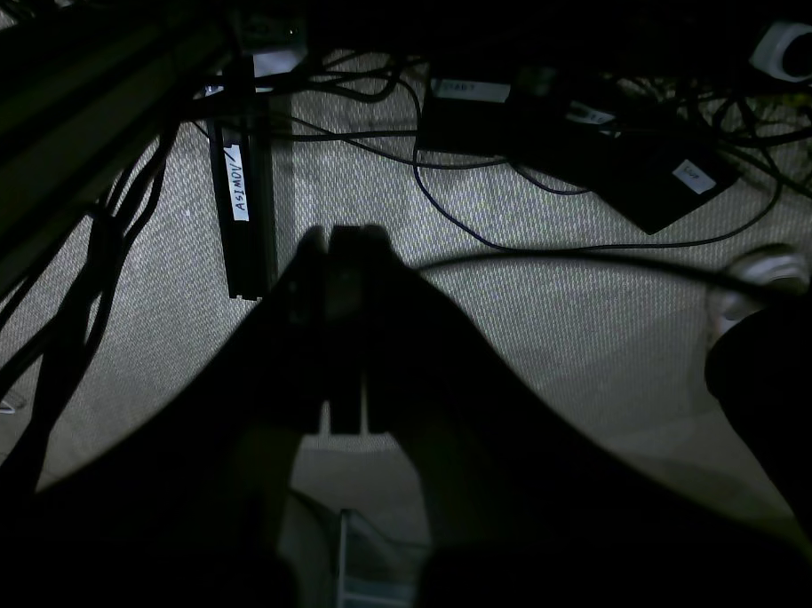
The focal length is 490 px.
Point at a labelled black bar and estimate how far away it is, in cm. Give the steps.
Location: (240, 208)
Edges: (216, 201), (273, 198)
Apparent size = sqrt((273 - 216)**2 + (201 - 198)**2) = 57 px
Real size ~ 7.0 cm
Depth = focal length * real size / apparent size = 490 * 7.0 / 57 = 60.2 cm
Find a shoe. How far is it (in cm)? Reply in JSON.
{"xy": [763, 275], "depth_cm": 67.7}
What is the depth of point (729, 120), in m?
0.560
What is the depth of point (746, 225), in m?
0.653
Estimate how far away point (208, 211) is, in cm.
66.2
